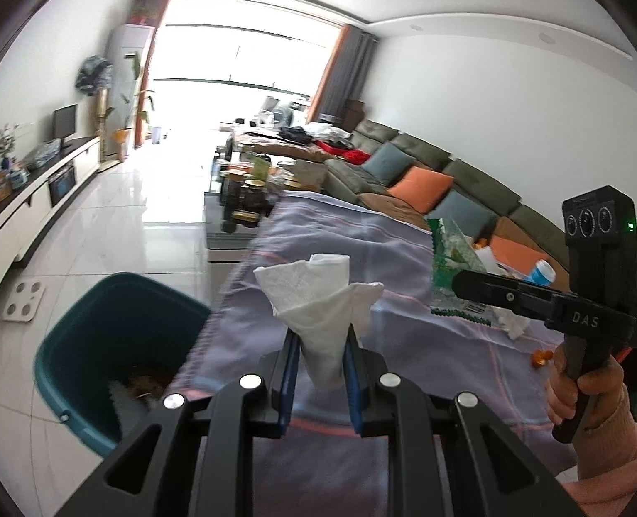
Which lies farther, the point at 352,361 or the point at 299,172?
the point at 299,172

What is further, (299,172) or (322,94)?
(322,94)

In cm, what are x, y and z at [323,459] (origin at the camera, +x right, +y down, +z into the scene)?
(0.3, 11.9, 11.7)

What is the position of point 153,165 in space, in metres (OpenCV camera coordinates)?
(-1.789, -1.024, 2.213)

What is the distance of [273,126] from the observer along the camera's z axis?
3250 millimetres

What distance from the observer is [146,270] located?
1114mm

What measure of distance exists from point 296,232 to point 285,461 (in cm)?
25.5

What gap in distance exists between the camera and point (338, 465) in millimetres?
116

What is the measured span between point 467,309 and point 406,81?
3.335 meters

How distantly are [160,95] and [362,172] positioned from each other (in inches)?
152.82

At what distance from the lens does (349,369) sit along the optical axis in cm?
9.1

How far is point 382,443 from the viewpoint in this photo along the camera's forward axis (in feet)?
0.447

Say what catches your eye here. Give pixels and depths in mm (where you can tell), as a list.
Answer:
- olive sofa (425,162): 2020 mm
- crumpled tissue (321,299): 109 mm
- cloth-covered bench (342,240): 319 mm
- wide window (237,75)
- low table (223,239): 844 mm

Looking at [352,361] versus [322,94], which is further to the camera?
[322,94]

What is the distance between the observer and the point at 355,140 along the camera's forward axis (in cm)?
276.4

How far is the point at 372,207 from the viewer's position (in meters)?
1.660

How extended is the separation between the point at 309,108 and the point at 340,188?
6.960ft

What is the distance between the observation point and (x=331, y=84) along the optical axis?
3.055 m
